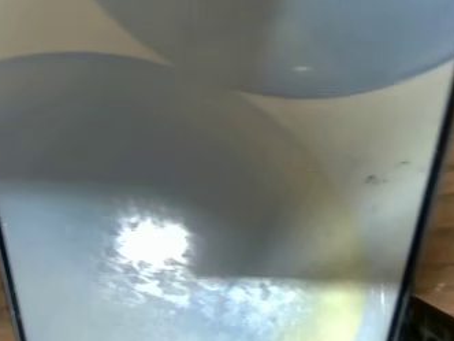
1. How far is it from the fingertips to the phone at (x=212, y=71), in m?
Looks like 0.05 m.
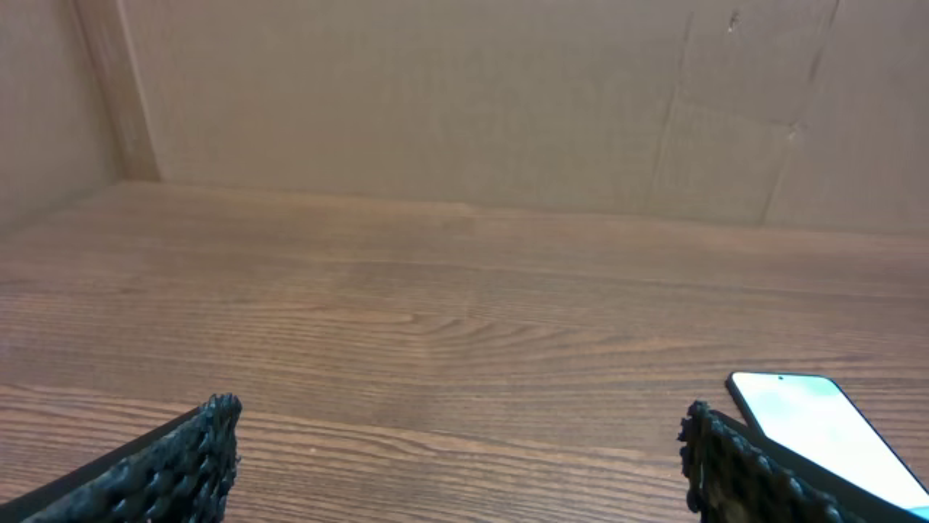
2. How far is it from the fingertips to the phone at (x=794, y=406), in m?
Looks like 0.32 m.
